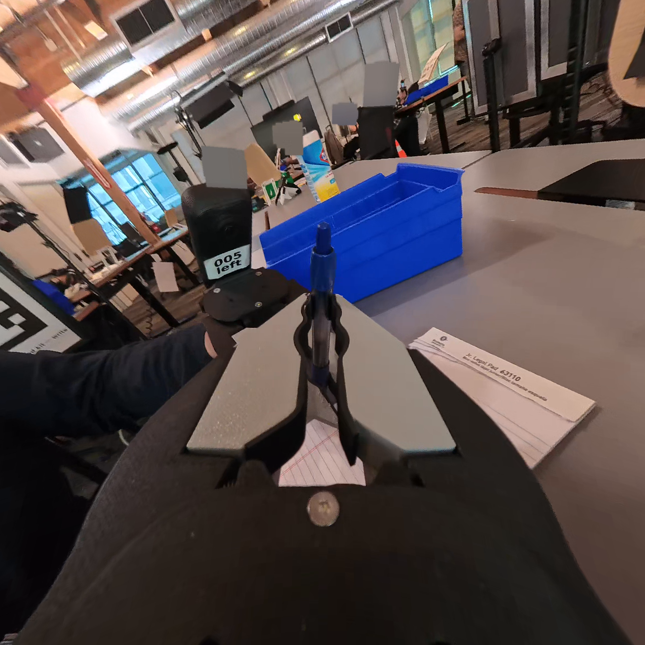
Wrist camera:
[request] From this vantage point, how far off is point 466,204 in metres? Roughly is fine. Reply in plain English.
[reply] Point 466,204 is at a depth of 0.5 meters.
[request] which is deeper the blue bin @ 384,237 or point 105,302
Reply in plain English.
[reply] Of the pair the blue bin @ 384,237 and point 105,302, the one farther out is point 105,302.
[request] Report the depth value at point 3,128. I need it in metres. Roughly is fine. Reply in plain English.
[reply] By my estimate, point 3,128 is 3.5 meters from the camera.
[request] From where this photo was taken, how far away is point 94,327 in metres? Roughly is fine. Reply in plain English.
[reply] The distance from the camera to point 94,327 comes out to 1.7 meters.
